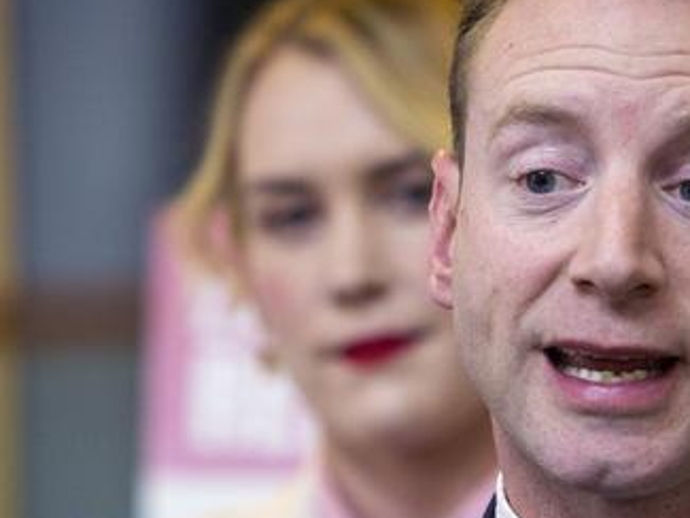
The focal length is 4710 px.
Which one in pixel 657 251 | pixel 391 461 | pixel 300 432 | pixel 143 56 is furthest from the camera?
pixel 143 56

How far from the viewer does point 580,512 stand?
305 centimetres

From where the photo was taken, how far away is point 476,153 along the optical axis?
10.3 ft

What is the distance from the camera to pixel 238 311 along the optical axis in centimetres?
550

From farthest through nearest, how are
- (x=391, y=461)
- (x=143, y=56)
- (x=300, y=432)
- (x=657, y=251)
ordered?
(x=143, y=56) > (x=300, y=432) > (x=391, y=461) > (x=657, y=251)

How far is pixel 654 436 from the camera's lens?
2.92m

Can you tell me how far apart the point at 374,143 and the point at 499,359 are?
1.77m

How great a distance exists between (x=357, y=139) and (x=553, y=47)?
1.75 meters

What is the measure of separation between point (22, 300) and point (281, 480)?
2.17 meters

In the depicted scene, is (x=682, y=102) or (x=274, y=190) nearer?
(x=682, y=102)

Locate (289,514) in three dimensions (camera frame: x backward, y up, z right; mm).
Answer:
(-5076, -276, -59)

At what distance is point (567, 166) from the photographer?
300 centimetres

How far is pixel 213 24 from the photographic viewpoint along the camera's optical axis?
7.65 meters

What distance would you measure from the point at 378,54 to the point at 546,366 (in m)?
1.92

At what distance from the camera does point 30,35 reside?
26.3 feet

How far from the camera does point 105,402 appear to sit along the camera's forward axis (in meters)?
7.75

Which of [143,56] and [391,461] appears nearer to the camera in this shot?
[391,461]

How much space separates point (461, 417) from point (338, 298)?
0.60 ft

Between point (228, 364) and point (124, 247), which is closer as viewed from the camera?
point (228, 364)

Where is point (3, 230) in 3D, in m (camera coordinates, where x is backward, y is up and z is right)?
(-8.11, 0.05, -0.59)

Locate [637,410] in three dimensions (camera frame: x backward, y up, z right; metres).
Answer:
(-2.92, -0.09, 0.18)

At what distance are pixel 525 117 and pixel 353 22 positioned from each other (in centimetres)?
188

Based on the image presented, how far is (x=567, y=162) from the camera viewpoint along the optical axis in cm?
300
